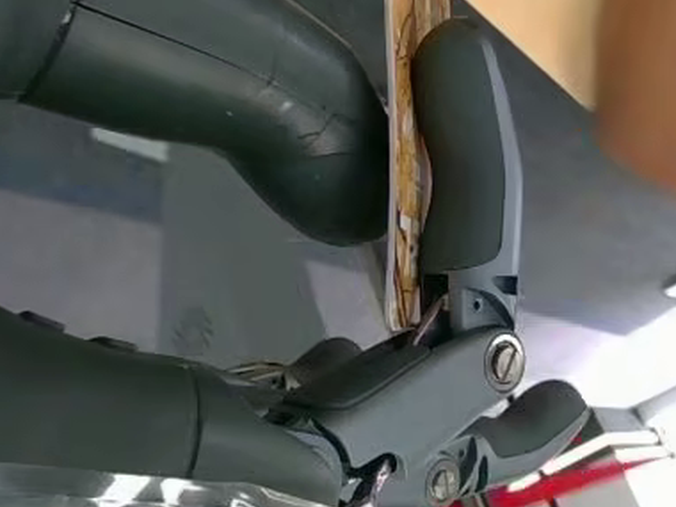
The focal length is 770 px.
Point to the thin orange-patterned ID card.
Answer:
(402,48)

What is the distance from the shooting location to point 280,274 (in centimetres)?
131.7

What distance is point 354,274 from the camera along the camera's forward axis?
226.2cm

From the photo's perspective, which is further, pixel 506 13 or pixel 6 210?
pixel 6 210

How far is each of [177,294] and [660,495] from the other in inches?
167.23

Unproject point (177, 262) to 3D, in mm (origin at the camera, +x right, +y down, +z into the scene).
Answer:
(-267, 14, 1335)

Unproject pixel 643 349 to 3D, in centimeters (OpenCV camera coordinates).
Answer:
(175.1, 55.2, 424.3)

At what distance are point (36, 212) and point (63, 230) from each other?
82mm

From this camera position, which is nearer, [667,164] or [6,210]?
[667,164]

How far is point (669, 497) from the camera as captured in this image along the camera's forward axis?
15.224 ft

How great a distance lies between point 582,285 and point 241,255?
210.6 centimetres

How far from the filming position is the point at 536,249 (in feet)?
8.558

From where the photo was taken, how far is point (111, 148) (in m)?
1.584

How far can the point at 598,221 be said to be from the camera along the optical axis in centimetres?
260.4

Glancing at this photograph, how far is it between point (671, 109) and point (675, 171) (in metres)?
0.059

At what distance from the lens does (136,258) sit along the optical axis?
190.1cm

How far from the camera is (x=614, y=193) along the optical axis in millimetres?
2452
